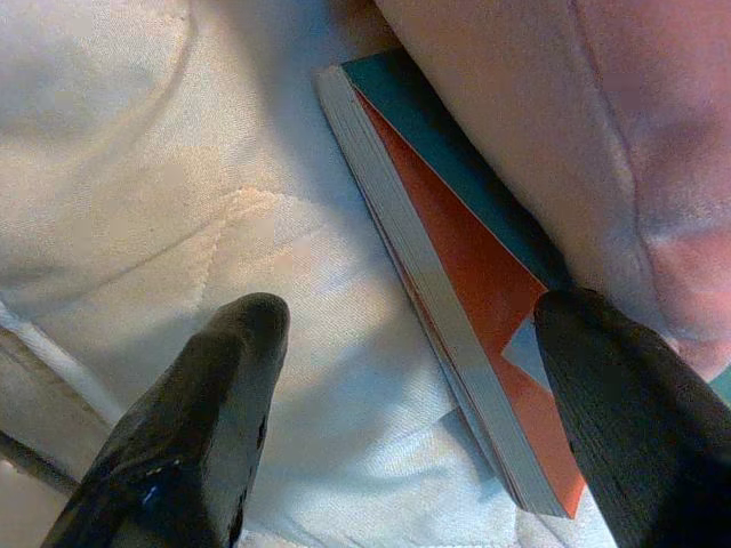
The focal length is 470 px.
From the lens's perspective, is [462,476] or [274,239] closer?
[274,239]

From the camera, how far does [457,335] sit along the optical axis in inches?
4.84

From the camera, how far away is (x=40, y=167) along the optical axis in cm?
9.9

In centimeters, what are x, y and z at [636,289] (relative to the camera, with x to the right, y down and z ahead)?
(5.2, 0.3, 9.0)

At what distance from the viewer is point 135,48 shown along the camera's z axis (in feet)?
0.317

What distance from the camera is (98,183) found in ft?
0.336

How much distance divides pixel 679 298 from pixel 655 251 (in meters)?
0.011

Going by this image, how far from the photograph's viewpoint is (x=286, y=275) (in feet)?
0.395

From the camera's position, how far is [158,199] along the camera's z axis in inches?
4.19

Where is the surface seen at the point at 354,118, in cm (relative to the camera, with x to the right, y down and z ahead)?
(-0.4, -3.8, 11.1)

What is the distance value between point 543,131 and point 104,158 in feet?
0.297

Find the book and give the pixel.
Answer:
(457, 298)

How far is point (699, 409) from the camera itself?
0.061 metres

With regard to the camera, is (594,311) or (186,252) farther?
(186,252)

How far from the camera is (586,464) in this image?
81 millimetres

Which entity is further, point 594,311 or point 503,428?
point 503,428

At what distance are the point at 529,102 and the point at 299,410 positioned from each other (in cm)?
9.9

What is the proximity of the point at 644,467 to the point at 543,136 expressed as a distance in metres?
0.056
